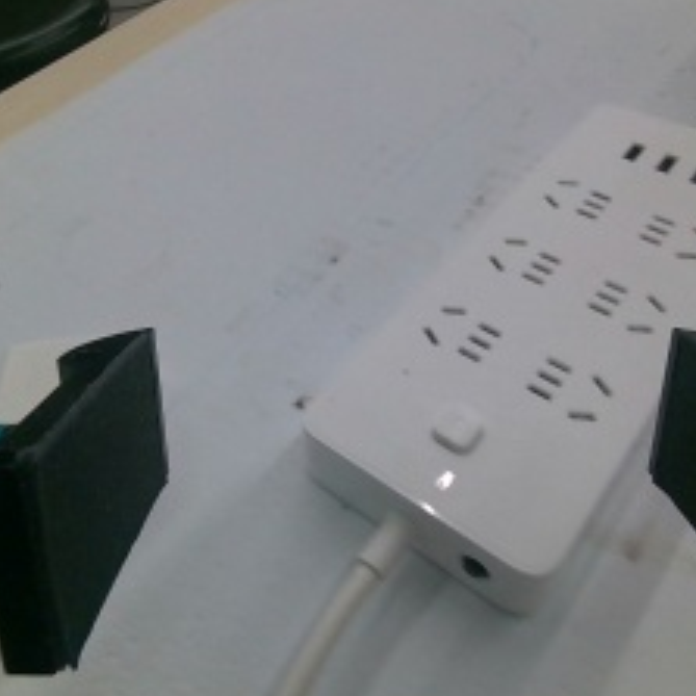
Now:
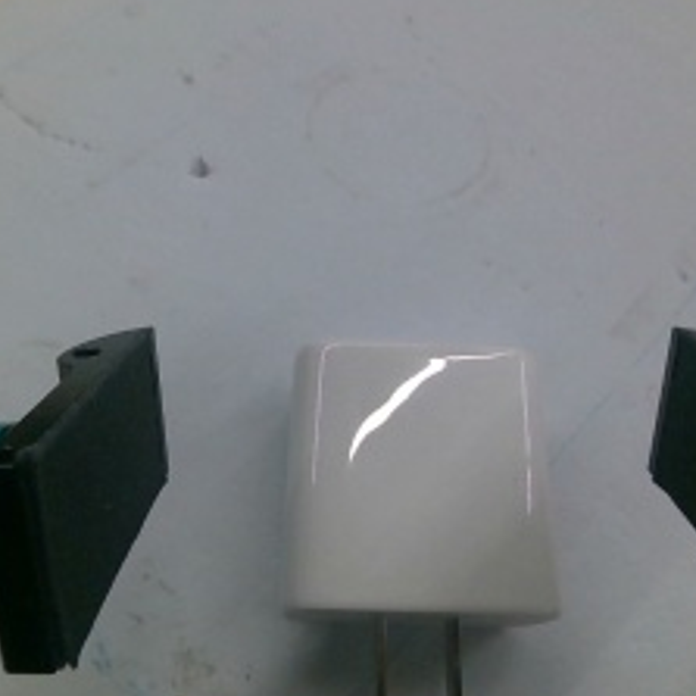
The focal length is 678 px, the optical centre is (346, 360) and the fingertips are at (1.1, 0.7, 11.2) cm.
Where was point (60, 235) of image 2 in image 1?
out of view
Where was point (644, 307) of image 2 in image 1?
[248, 313]
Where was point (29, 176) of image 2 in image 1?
out of view
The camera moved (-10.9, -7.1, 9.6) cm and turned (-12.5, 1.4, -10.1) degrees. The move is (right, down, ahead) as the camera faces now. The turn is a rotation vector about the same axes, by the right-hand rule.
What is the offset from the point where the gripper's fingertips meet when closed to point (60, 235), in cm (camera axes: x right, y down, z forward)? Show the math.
Same point in image 1: out of view, so can't triangulate
Depth ≈ 16.3 cm
Right of the camera = (x - centre x) × depth / focal length = (60 - 346) × 16.3 / 678 = -6.9 cm
Down from the camera = (y - centre y) × depth / focal length = (235 - 360) × 16.3 / 678 = -3.0 cm
Offset = (right, down, depth) - fingertips = (-6.9, -3.0, 16.3) - (1.1, 0.7, 11.2) = (-8.0, -3.7, 5.1) cm
Is that point where the fingertips would close? no
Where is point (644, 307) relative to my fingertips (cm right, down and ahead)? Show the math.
Same point in image 1: (248, 313)
Lens distortion: small
Corrected for the turn = (248, 313) rotated by (12.5, -1.4, 10.1) degrees = (250, 141)
Shift in x = 250 - 644 = -394 px
Pixels from centre = 250 - 346 = -96 px
Depth = (focal length × move right - pixels from centre × move ahead) / shift = (678 × (-10.9) - (-96) × 9.6) / (-394) = (-7390.2 - (-921.6)) / (-394) = -6468.6 / (-394) = 16.4 cm
Right of the camera = (x - centre x) × depth / focal length = (644 - 346) × 16.4 / 678 = 7.2 cm
Down from the camera = (y - centre y) × depth / focal length = (307 - 360) × 16.4 / 678 = -1.3 cm
Offset = (right, down, depth) - fingertips = (7.2, -1.3, 16.4) - (1.1, 0.7, 11.2) = (6.1, -2.0, 5.2) cm
Is that point where the fingertips would close? no
